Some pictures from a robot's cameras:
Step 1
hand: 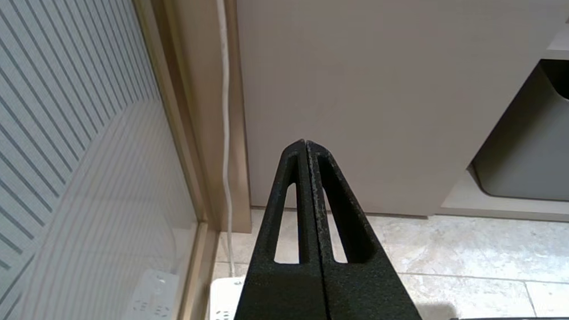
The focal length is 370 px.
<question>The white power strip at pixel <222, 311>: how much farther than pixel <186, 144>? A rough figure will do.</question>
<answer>15 cm behind.</answer>
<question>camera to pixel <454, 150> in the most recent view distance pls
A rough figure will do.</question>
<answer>Depth: 64 cm.</answer>
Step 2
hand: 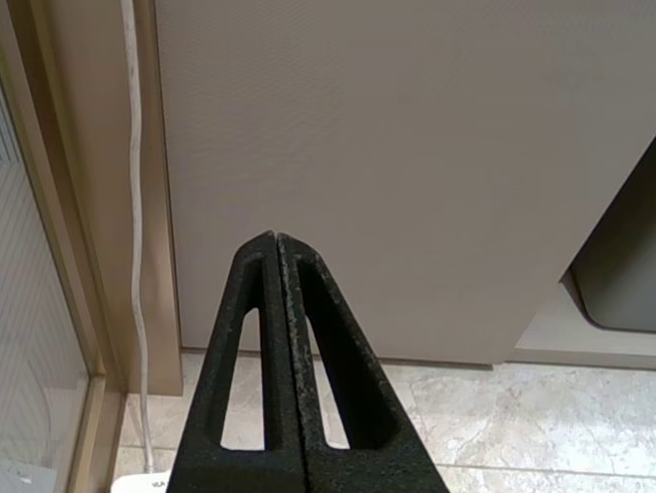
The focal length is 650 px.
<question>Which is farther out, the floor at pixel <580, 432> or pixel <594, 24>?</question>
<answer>That would be the floor at pixel <580, 432>.</answer>
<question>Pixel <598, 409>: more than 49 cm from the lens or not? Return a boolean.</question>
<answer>true</answer>
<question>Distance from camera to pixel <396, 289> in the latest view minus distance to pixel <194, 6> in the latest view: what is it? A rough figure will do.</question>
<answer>Something like 27 cm.</answer>
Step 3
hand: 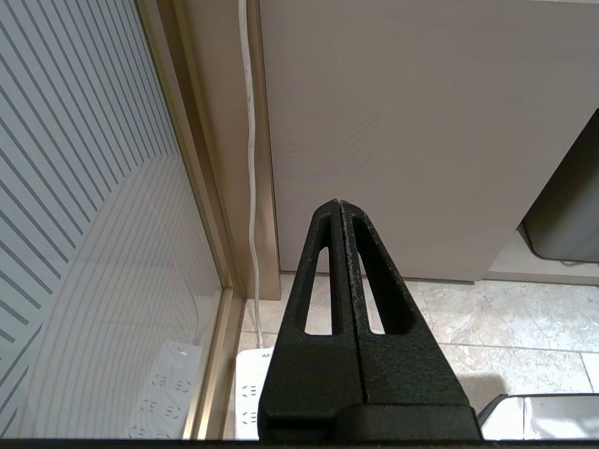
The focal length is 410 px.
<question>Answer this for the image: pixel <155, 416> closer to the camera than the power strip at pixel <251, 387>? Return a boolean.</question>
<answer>true</answer>
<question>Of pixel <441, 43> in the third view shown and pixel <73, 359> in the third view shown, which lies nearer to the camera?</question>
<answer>I'd say pixel <73, 359> in the third view shown.</answer>
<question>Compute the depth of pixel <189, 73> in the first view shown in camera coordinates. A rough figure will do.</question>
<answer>Its depth is about 47 cm.</answer>
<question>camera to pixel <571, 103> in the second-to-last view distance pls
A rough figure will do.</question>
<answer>Estimated at 54 cm.</answer>
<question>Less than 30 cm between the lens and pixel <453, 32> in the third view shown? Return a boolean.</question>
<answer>false</answer>
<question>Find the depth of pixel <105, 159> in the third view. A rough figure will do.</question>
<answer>29 cm.</answer>
